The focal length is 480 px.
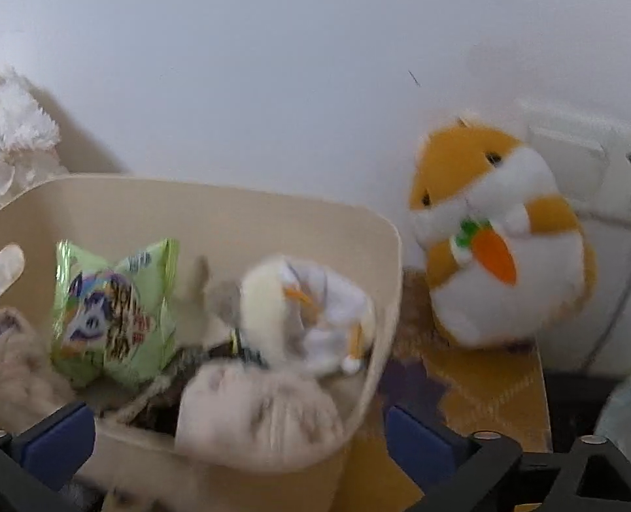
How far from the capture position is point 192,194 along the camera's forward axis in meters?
0.35

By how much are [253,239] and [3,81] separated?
26.8 centimetres

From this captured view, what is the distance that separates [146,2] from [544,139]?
1.148ft

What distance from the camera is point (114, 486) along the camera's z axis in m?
0.23

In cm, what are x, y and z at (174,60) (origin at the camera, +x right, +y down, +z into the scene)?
(-11.7, -17.2, 38.9)

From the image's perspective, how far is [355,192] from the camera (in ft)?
1.44

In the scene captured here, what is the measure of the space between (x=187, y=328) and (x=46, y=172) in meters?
0.21

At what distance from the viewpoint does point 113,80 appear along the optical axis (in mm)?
405

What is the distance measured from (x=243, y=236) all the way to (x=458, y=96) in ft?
0.68

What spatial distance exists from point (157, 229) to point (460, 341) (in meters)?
0.26

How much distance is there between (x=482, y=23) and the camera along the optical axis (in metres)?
0.33

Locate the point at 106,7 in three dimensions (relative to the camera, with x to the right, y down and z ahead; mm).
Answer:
(-174, -224, 362)

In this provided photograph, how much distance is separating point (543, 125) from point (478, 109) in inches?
2.28

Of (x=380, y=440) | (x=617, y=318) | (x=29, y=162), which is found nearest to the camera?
(x=380, y=440)

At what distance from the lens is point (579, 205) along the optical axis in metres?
0.40

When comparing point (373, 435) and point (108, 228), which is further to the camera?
point (108, 228)

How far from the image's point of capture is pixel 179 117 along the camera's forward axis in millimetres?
421

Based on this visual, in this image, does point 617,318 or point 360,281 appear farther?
point 617,318

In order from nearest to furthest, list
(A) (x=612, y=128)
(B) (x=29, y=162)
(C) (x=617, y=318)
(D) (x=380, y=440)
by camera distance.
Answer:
(D) (x=380, y=440)
(A) (x=612, y=128)
(B) (x=29, y=162)
(C) (x=617, y=318)

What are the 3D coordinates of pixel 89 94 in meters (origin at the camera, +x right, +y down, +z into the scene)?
(-0.210, -0.160, 0.416)

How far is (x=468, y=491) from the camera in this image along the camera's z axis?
7.1 centimetres

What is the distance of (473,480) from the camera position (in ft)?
0.24

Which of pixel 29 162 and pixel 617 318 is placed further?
pixel 617 318
